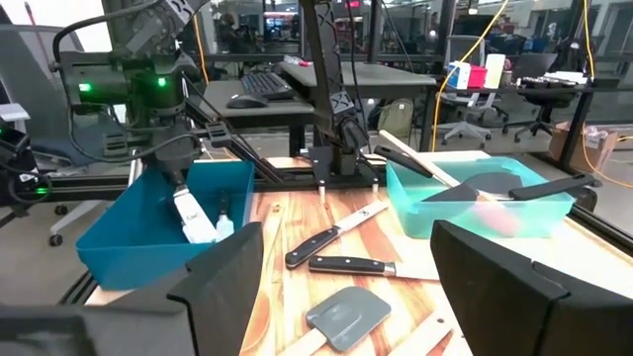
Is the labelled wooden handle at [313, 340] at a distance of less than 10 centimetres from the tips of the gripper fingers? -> No
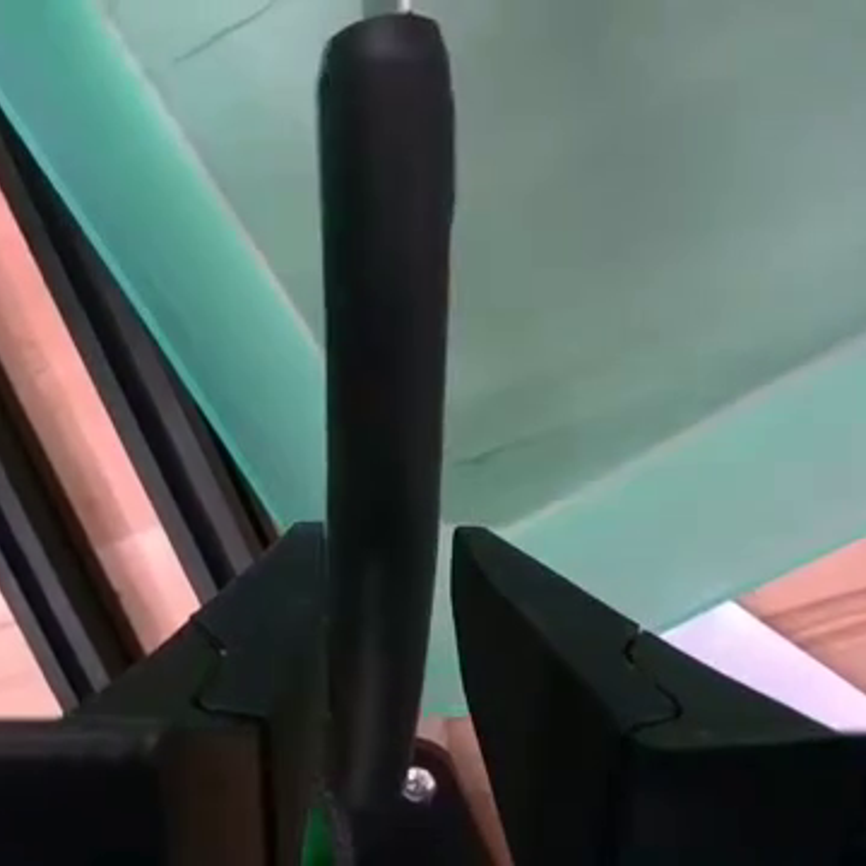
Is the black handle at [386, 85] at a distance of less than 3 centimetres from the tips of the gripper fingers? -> No
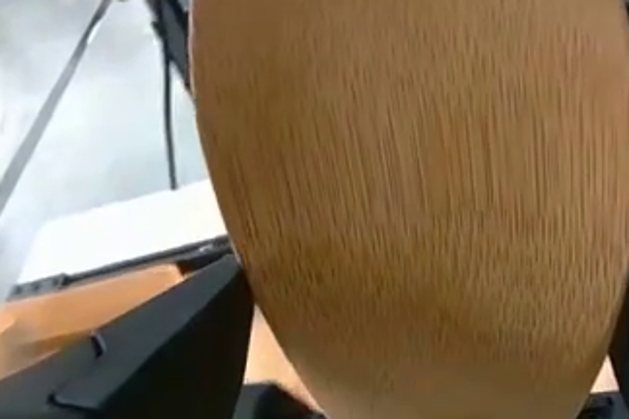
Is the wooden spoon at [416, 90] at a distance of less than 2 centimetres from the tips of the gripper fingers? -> No
